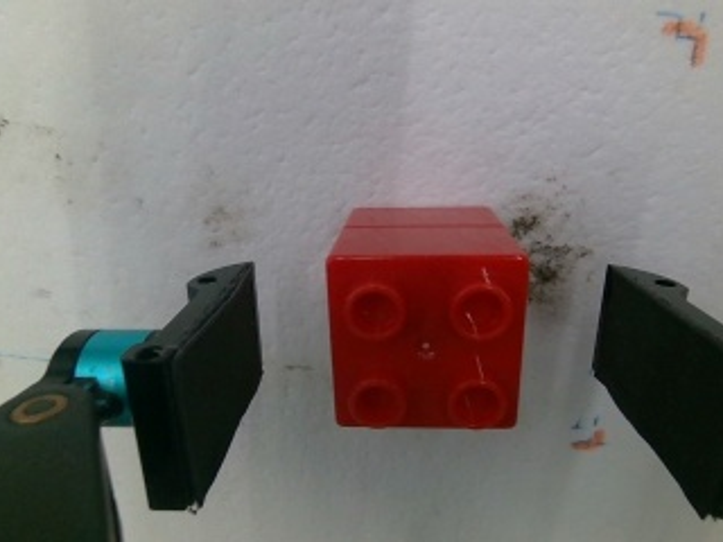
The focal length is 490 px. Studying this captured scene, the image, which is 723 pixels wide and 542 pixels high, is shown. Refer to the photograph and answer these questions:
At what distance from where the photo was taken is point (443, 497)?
13.4 centimetres

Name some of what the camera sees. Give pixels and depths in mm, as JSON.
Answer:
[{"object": "red brick", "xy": [425, 339], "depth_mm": 76}, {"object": "white table", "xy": [410, 111], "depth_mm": 103}]

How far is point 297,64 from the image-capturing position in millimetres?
103

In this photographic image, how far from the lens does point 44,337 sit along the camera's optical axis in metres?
0.129

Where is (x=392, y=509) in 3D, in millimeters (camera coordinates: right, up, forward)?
(9, -67, 136)

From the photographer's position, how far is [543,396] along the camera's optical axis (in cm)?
12.1

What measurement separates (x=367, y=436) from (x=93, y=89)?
0.105m

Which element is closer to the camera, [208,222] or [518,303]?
[518,303]

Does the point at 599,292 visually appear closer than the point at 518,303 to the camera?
No

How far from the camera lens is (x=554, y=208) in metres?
0.107

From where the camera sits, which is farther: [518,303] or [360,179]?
[360,179]

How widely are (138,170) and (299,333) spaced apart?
5.3 cm

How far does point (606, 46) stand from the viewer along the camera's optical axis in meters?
0.096

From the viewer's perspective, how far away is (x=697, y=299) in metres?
0.110

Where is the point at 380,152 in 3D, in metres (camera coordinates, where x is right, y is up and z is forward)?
(0.004, 0.026, 0.107)

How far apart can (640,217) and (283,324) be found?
8.6 cm

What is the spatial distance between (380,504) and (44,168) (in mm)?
120

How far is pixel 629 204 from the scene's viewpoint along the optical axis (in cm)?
10.5
